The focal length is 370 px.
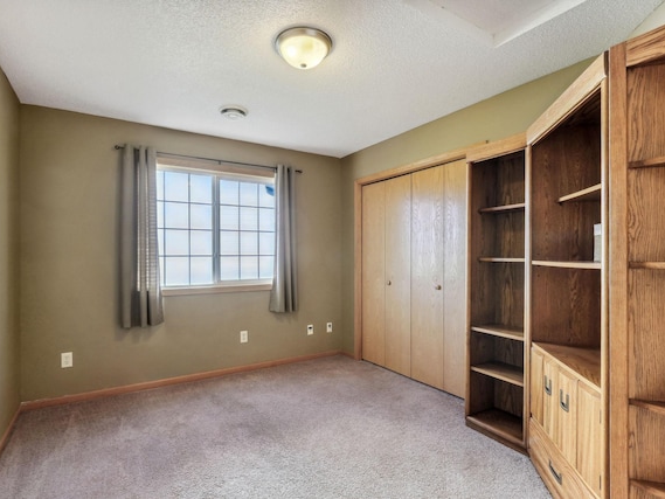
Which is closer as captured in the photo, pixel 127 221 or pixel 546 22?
pixel 546 22

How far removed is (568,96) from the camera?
182 cm

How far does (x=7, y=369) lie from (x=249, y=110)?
260 cm

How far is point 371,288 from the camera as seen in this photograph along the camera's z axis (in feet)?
13.7

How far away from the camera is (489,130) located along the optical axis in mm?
2928

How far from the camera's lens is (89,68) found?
228cm

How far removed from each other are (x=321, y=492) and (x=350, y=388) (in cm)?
150

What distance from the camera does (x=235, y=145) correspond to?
3.82 meters

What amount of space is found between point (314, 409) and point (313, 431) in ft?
1.17

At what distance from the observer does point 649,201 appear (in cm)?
149

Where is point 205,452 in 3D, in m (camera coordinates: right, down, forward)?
(-0.80, 1.27, 2.27)

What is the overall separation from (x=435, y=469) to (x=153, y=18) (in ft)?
9.45

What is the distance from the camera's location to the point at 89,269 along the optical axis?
121 inches

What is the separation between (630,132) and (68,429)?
11.9 feet

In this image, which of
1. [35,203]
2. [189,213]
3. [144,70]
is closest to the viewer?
[144,70]

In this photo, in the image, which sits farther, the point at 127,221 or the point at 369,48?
the point at 127,221

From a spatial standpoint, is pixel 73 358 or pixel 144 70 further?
pixel 73 358

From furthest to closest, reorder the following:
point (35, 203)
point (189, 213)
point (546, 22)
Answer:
point (189, 213)
point (35, 203)
point (546, 22)

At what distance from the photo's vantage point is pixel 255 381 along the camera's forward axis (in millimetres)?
3558

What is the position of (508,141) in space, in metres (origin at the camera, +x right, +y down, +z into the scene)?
(1.12, -0.69, 2.39)

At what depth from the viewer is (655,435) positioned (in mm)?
1472

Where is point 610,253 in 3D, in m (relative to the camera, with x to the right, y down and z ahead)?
(1.09, 0.01, 1.49)

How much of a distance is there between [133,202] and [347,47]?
89.7 inches
